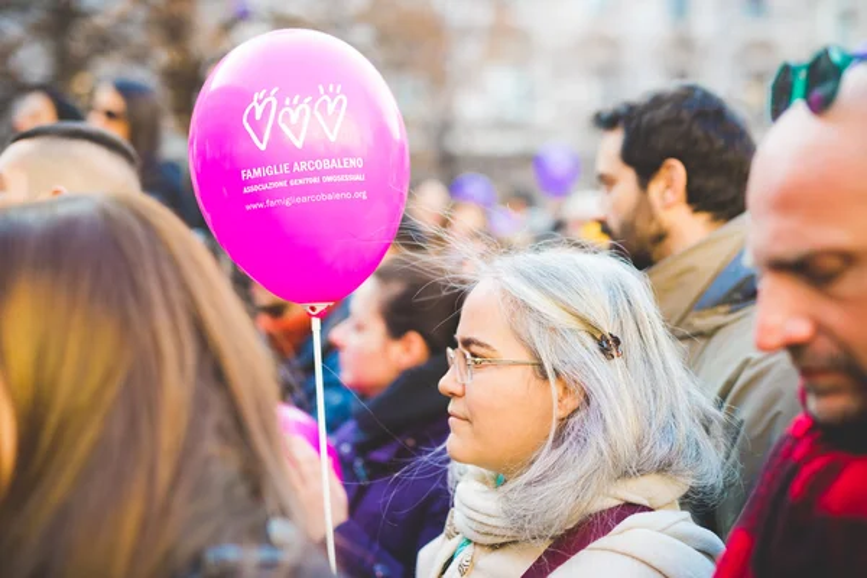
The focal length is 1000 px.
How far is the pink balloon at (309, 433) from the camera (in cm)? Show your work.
Edge pixels: (280, 403), (342, 480)
Real size ≈ 29.9 cm
Apparent size = √((342 - 280)² + (480 - 403)²) = 99 px
Distance = focal length · real size / apparent size = 1000 · 29.9 / 99 = 302.0 cm
